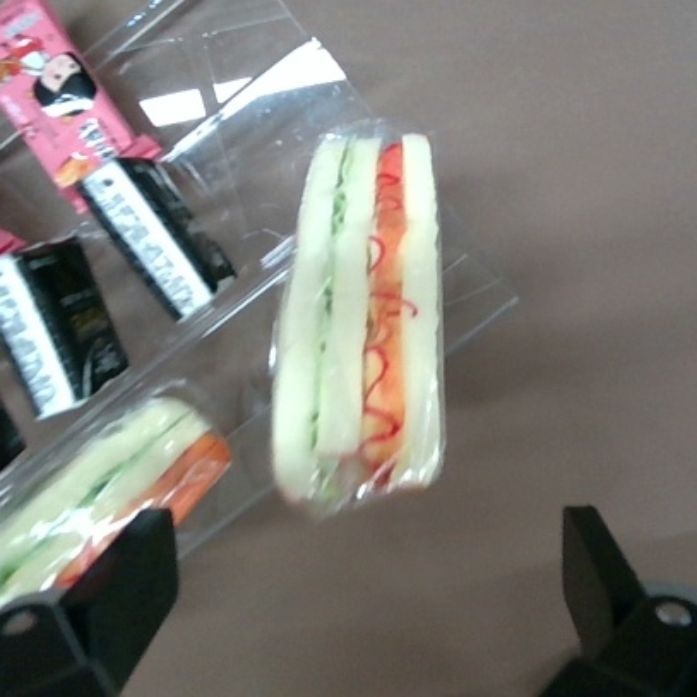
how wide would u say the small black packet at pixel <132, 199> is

Maybe 3.4cm.

